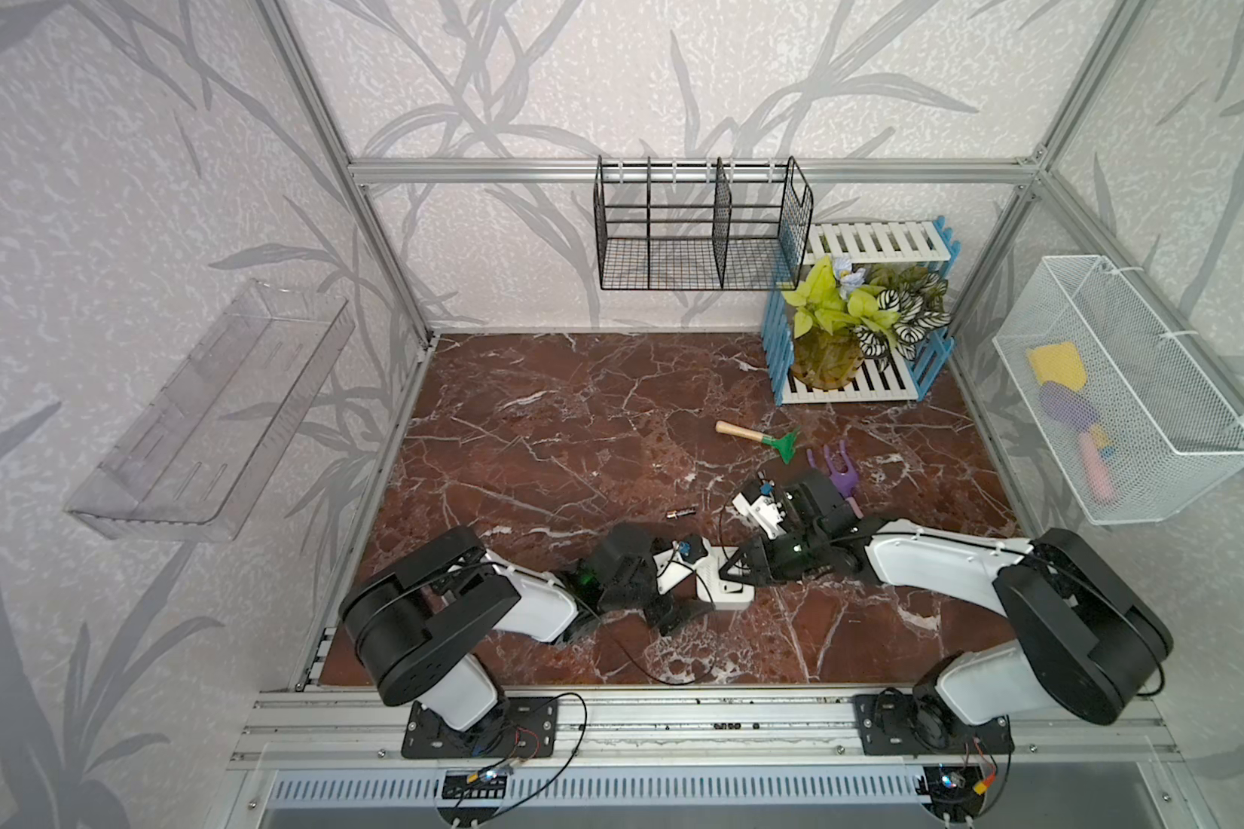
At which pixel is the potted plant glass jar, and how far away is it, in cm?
(851, 317), 91.7 cm
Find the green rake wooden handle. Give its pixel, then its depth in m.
(784, 443), 1.044 m
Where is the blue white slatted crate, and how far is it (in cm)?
(906, 374), 113.8 cm
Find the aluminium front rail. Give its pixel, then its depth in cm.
(599, 726), 76.6 cm
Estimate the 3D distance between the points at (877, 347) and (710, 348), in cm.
40.1
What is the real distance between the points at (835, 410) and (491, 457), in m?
0.67
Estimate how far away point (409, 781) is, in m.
0.71
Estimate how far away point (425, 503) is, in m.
0.97
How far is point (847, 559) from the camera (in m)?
0.66
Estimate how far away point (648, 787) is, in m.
0.71
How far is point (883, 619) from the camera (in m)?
0.85
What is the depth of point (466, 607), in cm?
46.8
